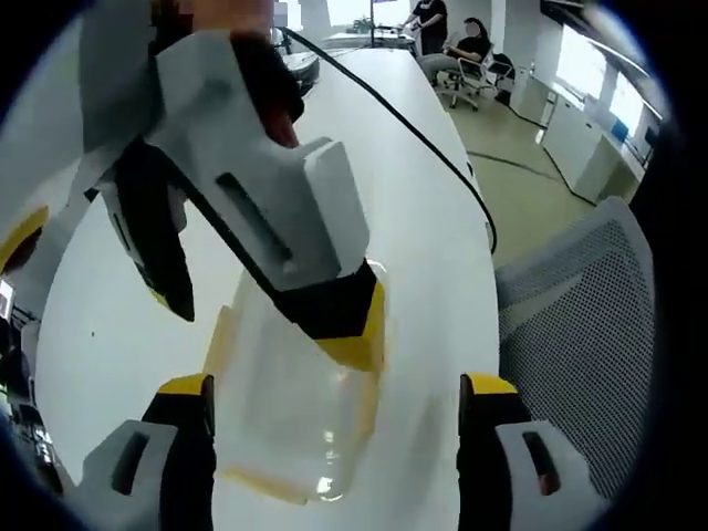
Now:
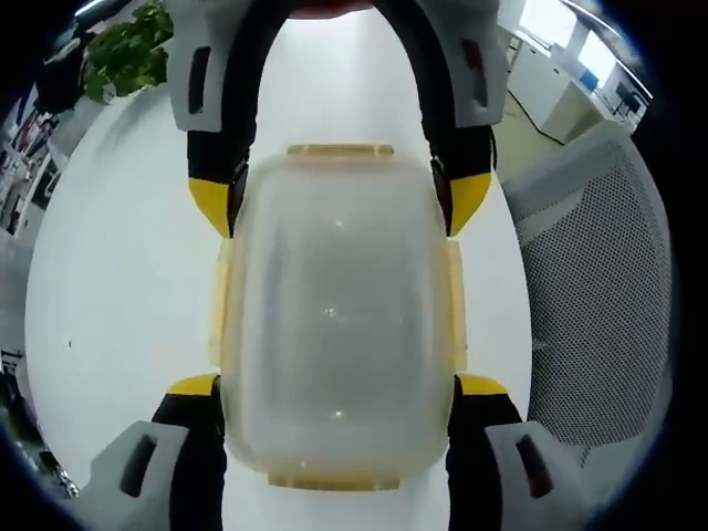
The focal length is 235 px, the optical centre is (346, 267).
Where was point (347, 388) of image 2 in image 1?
[308, 431]
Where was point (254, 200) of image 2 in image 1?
hidden
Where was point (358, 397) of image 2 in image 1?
[315, 440]
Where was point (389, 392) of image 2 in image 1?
[341, 442]
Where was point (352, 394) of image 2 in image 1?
[311, 436]
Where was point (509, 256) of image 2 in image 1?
[484, 343]
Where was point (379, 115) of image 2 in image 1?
[389, 197]
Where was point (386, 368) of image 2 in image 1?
[342, 423]
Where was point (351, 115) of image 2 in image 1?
[363, 195]
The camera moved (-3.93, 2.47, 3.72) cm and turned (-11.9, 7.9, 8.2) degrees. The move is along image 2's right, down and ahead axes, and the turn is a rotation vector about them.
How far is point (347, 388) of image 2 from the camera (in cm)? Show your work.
In image 1: (308, 431)
Lens distortion: too large to triangulate
Estimated depth: about 14.6 cm
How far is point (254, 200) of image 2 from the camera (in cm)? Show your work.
In image 1: hidden, so can't triangulate
Estimated depth: about 16.8 cm
